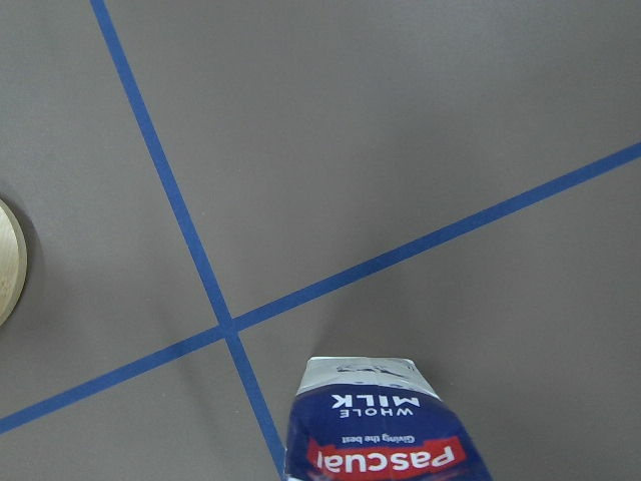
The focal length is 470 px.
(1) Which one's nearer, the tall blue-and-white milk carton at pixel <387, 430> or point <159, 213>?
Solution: The tall blue-and-white milk carton at pixel <387, 430>.
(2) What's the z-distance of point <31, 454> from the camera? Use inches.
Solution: Roughly 13.0 in.
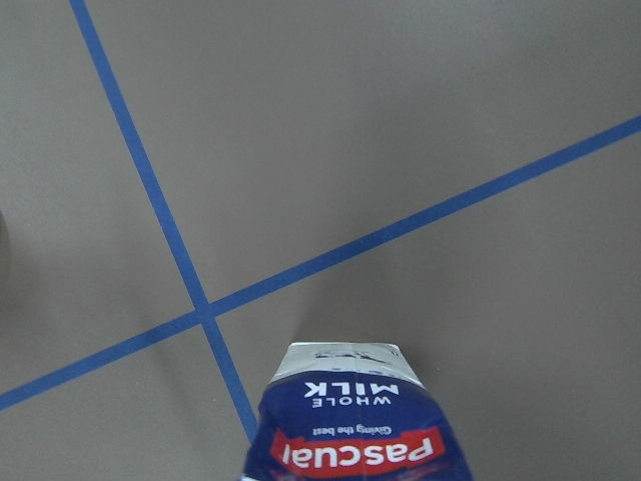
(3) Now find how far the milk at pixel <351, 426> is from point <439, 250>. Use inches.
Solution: Roughly 6.5 in.
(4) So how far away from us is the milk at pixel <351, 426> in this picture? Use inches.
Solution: Roughly 7.0 in.
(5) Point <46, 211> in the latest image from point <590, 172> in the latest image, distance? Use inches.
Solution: Roughly 14.7 in.
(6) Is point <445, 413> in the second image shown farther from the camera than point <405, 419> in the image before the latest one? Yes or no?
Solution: Yes.
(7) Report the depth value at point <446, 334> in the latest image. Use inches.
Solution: Roughly 12.3 in.
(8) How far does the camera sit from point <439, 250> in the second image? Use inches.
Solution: Roughly 12.4 in.
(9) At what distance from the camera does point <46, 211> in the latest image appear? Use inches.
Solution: Roughly 12.7 in.
